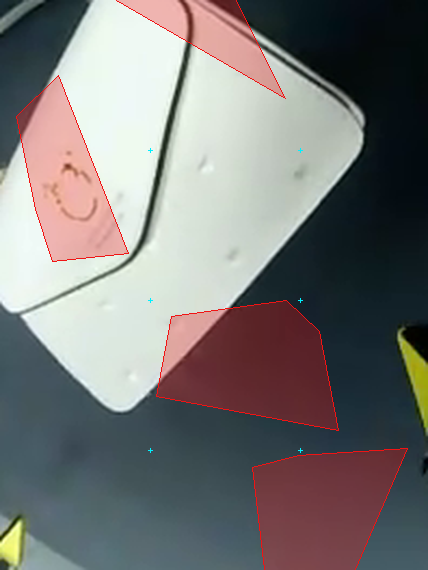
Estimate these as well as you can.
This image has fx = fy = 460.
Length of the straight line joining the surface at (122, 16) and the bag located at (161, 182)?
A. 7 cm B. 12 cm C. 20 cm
A
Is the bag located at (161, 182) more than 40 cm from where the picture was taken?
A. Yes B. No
B
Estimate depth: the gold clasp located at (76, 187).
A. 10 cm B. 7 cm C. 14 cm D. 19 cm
D
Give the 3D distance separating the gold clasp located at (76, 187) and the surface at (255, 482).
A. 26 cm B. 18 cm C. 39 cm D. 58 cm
A
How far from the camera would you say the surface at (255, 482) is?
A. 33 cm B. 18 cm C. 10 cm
A
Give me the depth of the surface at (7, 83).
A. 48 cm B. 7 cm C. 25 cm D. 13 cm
C
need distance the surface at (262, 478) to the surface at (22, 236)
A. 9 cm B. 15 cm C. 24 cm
C
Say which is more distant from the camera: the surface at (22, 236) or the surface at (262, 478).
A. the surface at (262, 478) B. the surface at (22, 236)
A
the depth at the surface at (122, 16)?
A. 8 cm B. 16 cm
B
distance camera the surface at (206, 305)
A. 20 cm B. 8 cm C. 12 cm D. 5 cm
A
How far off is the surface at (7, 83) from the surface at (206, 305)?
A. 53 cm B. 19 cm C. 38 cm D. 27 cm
B
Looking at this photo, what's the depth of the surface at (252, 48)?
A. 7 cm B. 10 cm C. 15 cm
C
